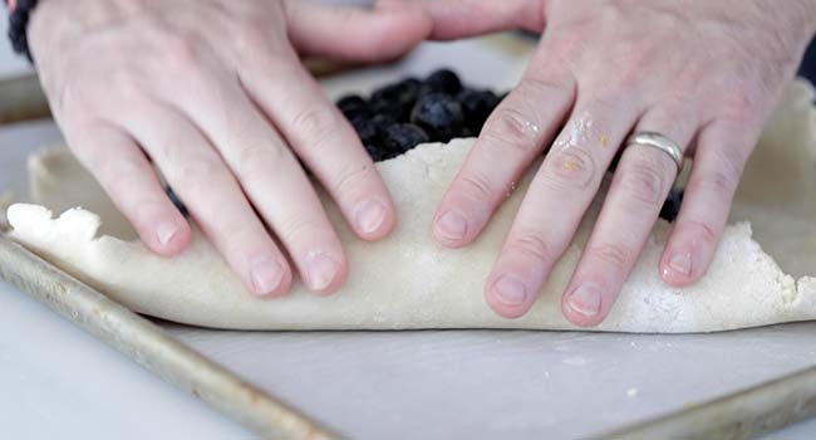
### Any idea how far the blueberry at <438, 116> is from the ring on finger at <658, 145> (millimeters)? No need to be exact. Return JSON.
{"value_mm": 90}

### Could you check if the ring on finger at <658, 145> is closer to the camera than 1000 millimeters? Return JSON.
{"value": true}

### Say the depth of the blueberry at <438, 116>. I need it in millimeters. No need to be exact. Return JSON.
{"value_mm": 634}

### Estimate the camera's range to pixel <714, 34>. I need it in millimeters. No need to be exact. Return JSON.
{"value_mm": 637}

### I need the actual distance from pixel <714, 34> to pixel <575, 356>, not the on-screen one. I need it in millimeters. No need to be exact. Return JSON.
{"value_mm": 160}

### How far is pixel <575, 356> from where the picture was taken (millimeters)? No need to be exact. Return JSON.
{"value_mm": 549}

